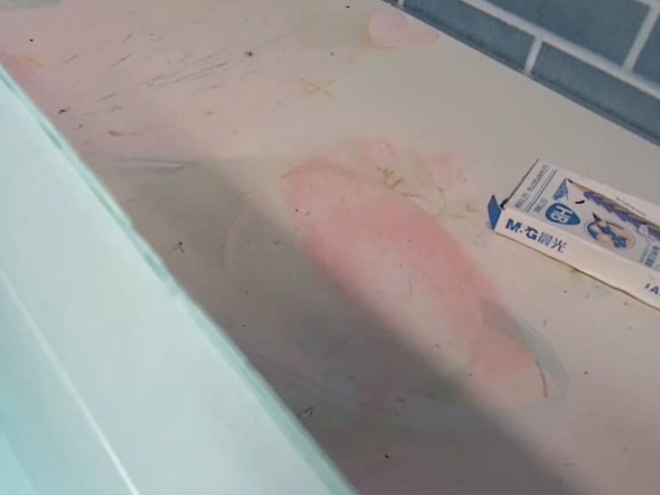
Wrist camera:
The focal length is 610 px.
Question: What is the distance between the camera and the spot at (380, 347)?
A. 7 cm B. 59 cm C. 14 cm D. 29 cm
Answer: D

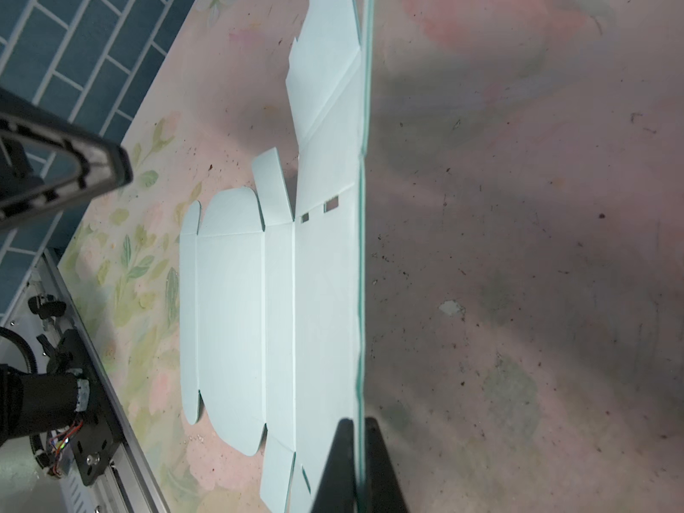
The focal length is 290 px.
Question: What is the distance between the camera and the spot at (420, 287)?
A. 50 cm B. 33 cm C. 77 cm D. 22 cm
Answer: D

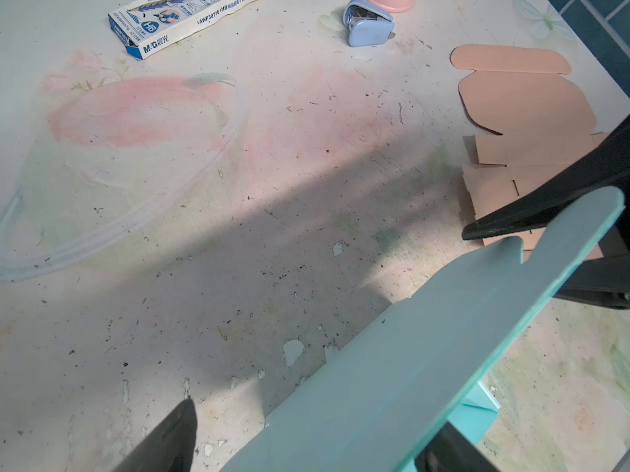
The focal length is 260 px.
Question: What is the distance between the camera and the spot at (25, 388)?
A. 97 cm B. 32 cm C. 18 cm D. 55 cm
Answer: C

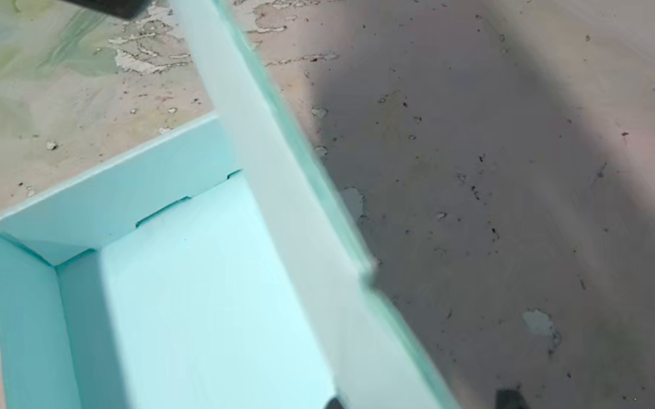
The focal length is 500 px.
Question: What is the distance between the camera and the spot at (56, 274)?
A. 5 cm B. 15 cm C. 9 cm D. 26 cm
Answer: D

